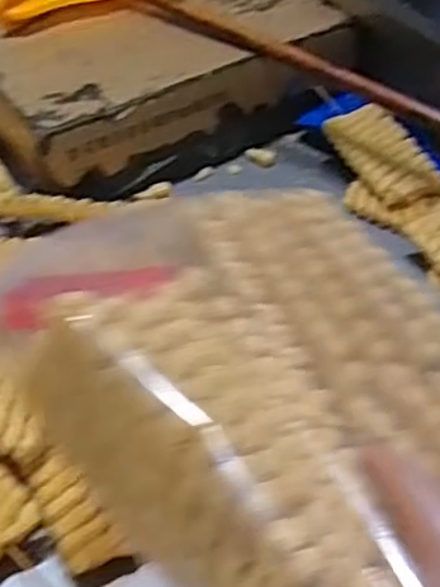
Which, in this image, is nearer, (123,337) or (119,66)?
(123,337)

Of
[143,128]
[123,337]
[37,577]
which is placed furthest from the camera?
[143,128]

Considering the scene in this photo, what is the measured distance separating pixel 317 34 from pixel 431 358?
0.629m

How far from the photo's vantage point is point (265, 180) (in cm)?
91.5

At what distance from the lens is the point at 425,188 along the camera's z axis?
2.709 ft

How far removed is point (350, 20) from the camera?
941 millimetres

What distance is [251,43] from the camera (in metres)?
0.873

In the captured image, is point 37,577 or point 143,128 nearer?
point 37,577

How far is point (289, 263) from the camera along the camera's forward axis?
0.443 metres

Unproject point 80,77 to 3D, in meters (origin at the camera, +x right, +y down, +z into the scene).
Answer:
(-0.154, -0.235, 0.869)

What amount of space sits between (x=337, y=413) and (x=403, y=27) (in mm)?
632

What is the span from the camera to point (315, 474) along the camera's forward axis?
0.323 meters

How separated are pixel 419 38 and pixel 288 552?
2.390 ft

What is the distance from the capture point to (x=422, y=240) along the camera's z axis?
76.4cm

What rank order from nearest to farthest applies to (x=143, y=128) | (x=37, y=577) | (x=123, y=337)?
(x=123, y=337)
(x=37, y=577)
(x=143, y=128)

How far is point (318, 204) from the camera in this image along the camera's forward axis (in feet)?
1.594

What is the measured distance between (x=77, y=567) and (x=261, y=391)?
0.828ft

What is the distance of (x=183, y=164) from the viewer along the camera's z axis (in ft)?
2.952

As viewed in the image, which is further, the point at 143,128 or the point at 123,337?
the point at 143,128

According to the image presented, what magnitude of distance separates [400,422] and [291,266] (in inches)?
4.45

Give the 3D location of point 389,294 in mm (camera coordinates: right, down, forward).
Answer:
(100, 2, 442)

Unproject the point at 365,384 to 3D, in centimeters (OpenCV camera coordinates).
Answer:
(7.9, 5.0, 40.1)

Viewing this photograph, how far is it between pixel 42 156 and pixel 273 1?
1.254ft
